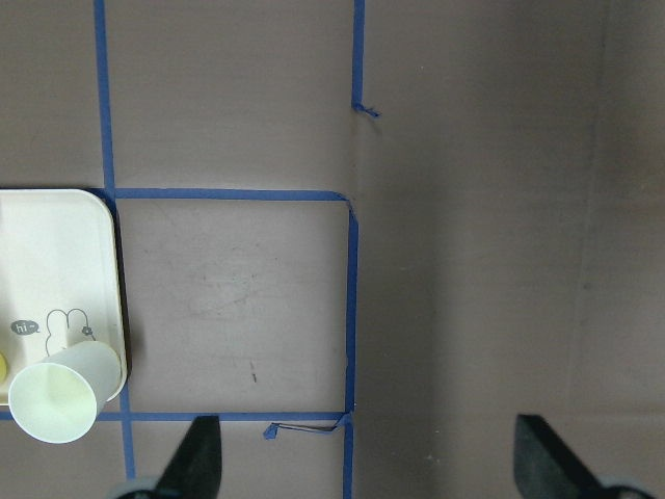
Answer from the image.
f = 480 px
Is the gap between the fingertips and the white cup smaller than 10 inches?
No.
